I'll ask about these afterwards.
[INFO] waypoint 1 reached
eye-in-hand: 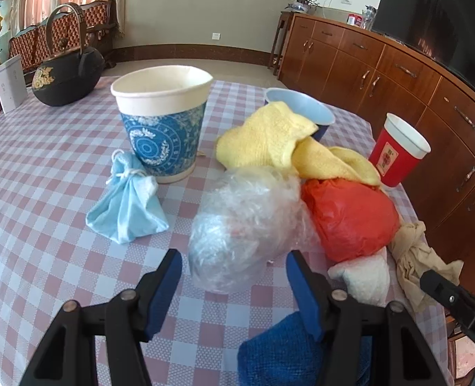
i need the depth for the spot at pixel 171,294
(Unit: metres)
0.087
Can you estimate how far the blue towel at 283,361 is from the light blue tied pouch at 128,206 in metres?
0.122
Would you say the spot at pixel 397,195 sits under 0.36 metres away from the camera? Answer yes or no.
Yes.
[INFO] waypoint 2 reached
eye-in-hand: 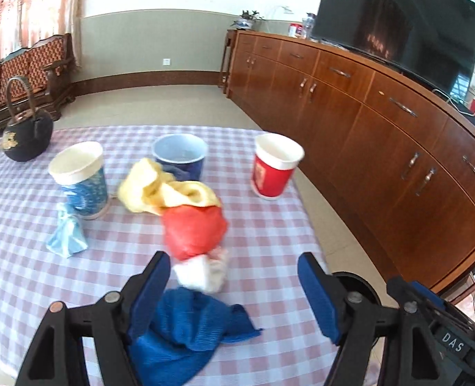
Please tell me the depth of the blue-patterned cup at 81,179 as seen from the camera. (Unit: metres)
0.188
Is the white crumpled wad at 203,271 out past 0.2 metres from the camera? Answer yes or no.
No.
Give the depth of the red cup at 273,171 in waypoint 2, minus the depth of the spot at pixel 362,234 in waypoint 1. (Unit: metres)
0.166
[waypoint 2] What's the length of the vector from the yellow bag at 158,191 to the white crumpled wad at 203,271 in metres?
0.106
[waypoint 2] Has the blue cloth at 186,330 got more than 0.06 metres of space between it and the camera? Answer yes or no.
Yes.
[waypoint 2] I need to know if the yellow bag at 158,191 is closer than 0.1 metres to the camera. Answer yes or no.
No.
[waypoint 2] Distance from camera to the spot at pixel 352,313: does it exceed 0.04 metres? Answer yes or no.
Yes.
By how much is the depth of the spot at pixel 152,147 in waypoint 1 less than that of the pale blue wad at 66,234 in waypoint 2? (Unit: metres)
0.036
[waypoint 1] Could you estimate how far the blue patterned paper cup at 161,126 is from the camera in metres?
0.130
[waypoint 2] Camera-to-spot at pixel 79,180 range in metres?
0.188
